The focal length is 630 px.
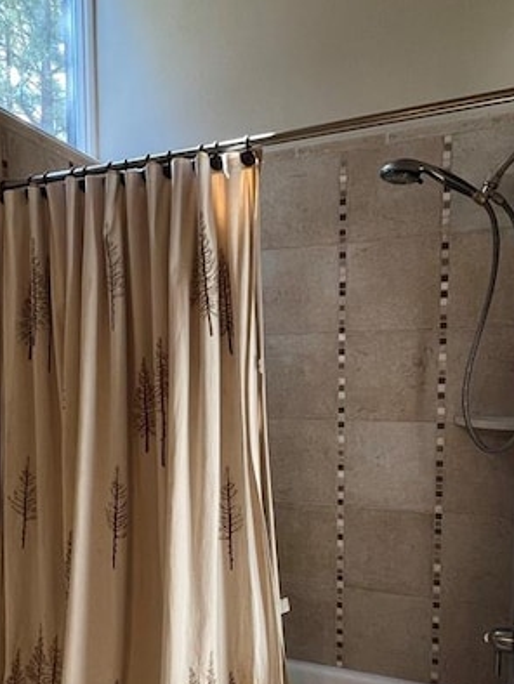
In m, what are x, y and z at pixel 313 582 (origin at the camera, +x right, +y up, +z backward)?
(0.20, -0.85, -2.12)

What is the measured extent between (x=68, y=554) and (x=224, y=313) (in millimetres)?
770

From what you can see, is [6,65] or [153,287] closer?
[153,287]

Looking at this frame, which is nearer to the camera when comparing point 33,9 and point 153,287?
point 153,287

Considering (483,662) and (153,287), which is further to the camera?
(483,662)

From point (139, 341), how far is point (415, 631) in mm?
1322

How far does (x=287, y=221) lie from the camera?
2.23m

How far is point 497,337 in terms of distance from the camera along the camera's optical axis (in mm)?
1961

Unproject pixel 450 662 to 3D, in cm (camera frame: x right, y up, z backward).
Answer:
(63, -105, -196)

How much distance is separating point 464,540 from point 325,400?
0.63 metres

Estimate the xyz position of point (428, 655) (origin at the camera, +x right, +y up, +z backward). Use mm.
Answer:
(563, -1045, -1984)

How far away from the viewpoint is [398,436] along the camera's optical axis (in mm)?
2039

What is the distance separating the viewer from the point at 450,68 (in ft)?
6.96

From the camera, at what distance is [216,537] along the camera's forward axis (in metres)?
1.50

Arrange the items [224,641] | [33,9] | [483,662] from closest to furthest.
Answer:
[224,641], [483,662], [33,9]

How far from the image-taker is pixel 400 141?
6.91 ft

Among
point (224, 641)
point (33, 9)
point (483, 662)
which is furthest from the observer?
point (33, 9)

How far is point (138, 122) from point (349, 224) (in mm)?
949

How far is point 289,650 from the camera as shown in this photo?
215 cm

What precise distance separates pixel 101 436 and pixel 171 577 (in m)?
0.41

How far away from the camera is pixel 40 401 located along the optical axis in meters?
1.68

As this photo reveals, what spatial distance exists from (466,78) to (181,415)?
140 centimetres

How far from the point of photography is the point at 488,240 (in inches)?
78.7
